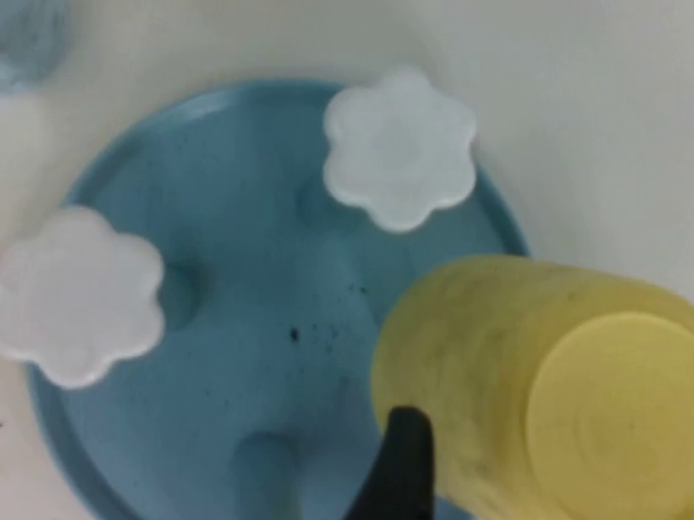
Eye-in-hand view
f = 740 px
Input: How far does the cup at pixel (570, 409) lie from the point of view of this shot? Write "none" for anything that's not in the picture.
Output: 14.7cm
Input: Give me the direct distance from pixel (59, 485) to pixel (176, 125).
Output: 14.0cm
Input: How far is pixel (567, 14) from me, looking through this camera?
Output: 31.9cm
